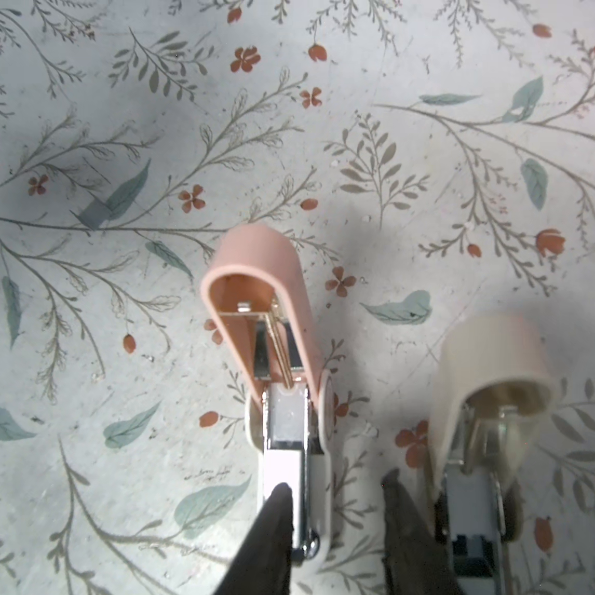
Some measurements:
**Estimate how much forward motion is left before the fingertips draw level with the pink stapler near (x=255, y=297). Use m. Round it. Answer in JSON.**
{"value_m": 0.02}

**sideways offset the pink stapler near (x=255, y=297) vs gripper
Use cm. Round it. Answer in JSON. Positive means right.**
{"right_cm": -2}

